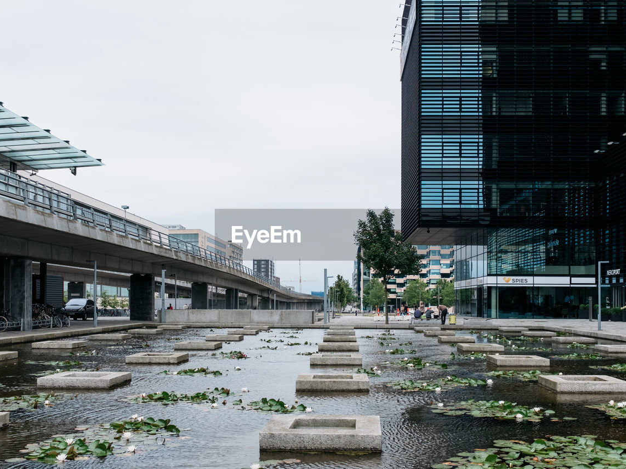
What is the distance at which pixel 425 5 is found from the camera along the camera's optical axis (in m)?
61.0

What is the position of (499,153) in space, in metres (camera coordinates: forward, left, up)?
(59.59, -18.26, 7.94)

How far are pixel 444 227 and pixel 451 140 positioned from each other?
8.72m

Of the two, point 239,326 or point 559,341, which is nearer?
point 559,341

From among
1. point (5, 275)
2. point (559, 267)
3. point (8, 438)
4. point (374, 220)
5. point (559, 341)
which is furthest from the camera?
point (559, 267)

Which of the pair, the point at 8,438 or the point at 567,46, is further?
the point at 567,46

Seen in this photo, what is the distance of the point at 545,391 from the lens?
1109 centimetres

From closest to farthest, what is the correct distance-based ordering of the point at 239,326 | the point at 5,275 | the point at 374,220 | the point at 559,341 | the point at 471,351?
the point at 471,351
the point at 559,341
the point at 5,275
the point at 239,326
the point at 374,220

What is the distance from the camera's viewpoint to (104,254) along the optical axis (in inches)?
1490

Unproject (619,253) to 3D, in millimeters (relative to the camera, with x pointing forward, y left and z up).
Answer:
(51868, -26251, -1651)

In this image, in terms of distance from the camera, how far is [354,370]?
14.5 meters

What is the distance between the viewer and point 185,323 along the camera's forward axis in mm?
41296

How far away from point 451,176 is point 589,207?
42.7 ft

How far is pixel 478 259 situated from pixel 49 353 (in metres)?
50.0

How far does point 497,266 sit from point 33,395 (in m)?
51.9

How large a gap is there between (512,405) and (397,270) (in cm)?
3782

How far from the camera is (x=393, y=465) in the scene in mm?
6182

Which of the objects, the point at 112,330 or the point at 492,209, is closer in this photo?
the point at 112,330

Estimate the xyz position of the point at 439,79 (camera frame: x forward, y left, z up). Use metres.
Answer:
(60.73, -12.59, 15.44)

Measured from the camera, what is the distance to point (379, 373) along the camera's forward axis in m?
13.7

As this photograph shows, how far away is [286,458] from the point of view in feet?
21.3

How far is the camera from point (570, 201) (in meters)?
57.1

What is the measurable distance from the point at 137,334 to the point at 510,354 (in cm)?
1762
